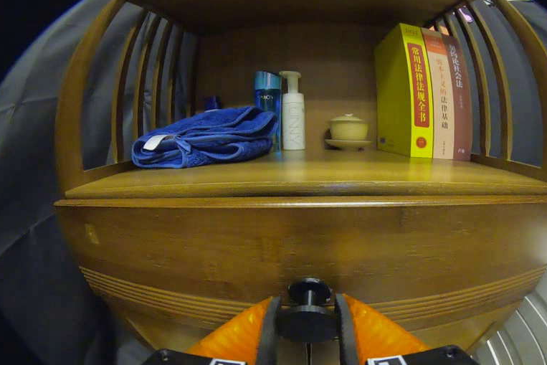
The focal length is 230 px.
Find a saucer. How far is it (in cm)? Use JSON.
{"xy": [345, 143], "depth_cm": 41.1}
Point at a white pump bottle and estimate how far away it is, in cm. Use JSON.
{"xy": [293, 100], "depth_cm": 41.9}
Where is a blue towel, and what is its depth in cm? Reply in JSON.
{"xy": [224, 135], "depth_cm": 23.8}
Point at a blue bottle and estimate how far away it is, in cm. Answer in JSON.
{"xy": [268, 82], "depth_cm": 38.7}
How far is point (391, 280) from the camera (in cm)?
15.3
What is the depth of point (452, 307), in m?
0.167
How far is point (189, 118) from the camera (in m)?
0.279
